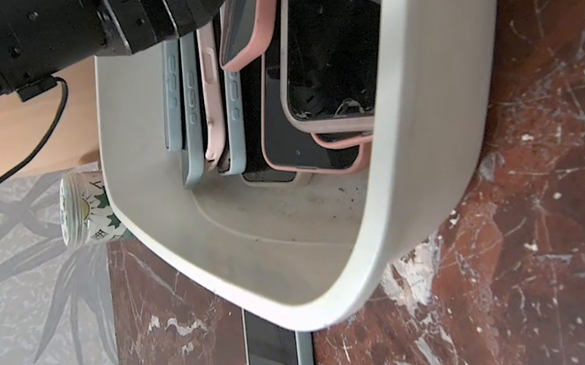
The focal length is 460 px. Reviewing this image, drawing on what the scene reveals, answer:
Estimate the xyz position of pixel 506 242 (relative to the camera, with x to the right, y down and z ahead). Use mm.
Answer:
(83, 21, 184)

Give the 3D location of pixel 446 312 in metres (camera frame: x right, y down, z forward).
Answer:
(0.068, 0.052, 0.210)

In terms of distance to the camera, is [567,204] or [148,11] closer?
[567,204]

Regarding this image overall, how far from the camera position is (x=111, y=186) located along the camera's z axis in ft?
1.285

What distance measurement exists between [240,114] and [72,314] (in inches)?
25.30

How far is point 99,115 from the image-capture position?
40.0 centimetres

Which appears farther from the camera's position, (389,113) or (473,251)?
(473,251)

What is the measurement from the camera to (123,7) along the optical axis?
181 mm

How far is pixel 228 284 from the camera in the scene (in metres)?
0.205

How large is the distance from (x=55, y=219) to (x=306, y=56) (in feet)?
2.418

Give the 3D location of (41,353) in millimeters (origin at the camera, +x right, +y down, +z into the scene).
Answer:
(-398, 249, 758)

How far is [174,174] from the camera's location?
411 mm

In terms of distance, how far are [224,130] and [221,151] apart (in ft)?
0.043

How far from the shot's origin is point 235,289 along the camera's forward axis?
20.1cm

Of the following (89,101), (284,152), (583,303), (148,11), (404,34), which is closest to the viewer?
(404,34)

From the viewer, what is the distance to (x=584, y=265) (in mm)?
162

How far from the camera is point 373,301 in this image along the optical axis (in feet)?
0.811

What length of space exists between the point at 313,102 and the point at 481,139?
0.070 meters

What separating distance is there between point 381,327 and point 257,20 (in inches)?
6.22

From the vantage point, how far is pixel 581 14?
0.152m

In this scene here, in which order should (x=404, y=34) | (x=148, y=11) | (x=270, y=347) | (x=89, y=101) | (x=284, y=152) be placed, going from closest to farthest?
(x=404, y=34)
(x=148, y=11)
(x=284, y=152)
(x=270, y=347)
(x=89, y=101)

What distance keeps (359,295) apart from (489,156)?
87 millimetres
